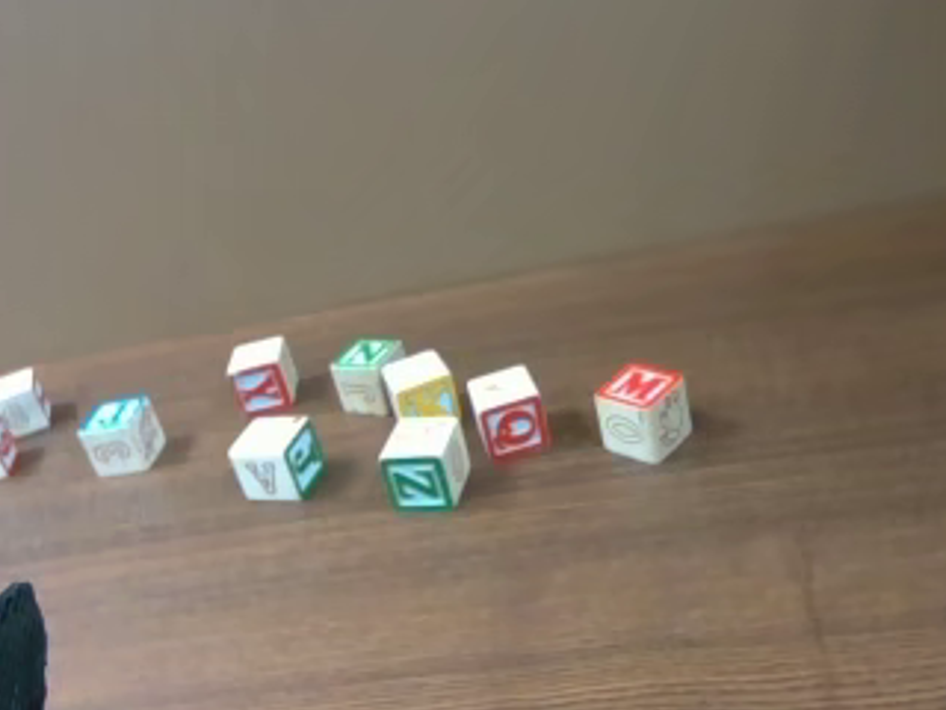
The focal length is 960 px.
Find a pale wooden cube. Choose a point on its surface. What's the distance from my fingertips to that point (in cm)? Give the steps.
Where the fingertips would meet: pixel (506, 647), depth ≈ 9.5 cm
Pale wooden cube: pixel (119, 433), depth ≈ 49.2 cm
Forward = object depth - fingertip depth = 49.2 - 9.5 = 39.7 cm
Right of the fingertips ≈ -20.0 cm
Down from the fingertips ≈ 3.6 cm
Straight-line distance = sqrt(forward^2 + right^2 + down^2) = sqrt(39.7^2 + (-20.0)^2 + 3.6^2) = 44.6 cm
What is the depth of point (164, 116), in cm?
59.4
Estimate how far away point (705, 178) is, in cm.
60.0
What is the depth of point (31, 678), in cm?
9.2
